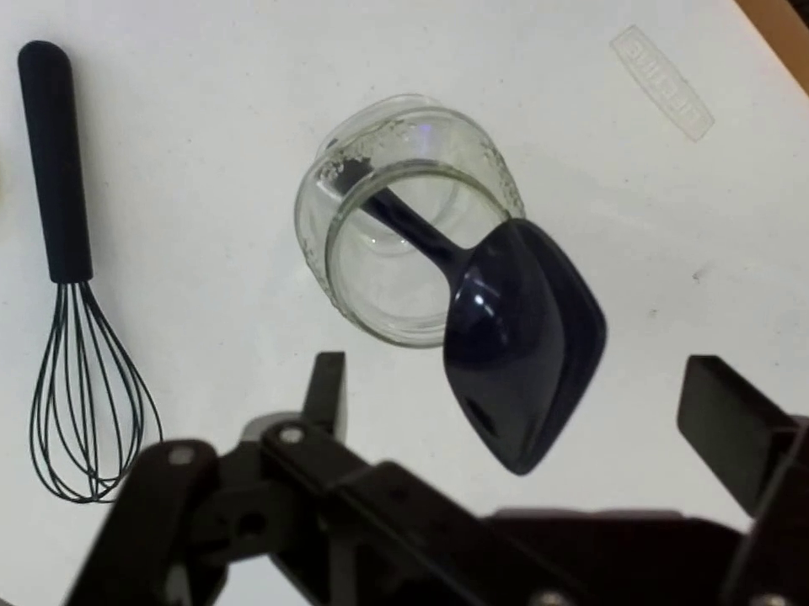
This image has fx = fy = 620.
Operator: First claim: the cup @ [425, 152] is nearer the camera than the whisk @ [88, 375]. Second claim: the whisk @ [88, 375] is nearer the camera than the cup @ [425, 152]. Which is true, the first claim or the second claim?
Robot: The first claim
Operator: Would the camera flash's light be weaker by the time it reached the cup @ [425, 152] than at the whisk @ [88, 375]?
Robot: No
Operator: At a constant speed, which of the black spoon @ [527, 333] or the handle @ [44, 60] would the camera reach later if heading straight for it?
Robot: The handle
Operator: From the camera's view, is the claim 'the cup @ [425, 152] is not right of the whisk @ [88, 375]' mistaken?
Robot: Yes
Operator: Relative to the whisk @ [88, 375], is the camera's pointing error a rightward one?
Robot: Yes
Operator: If a caption for this image read 'the black spoon @ [527, 333] is on the left, the handle @ [44, 60] is on the right', would the caption contain an error?
Robot: Yes
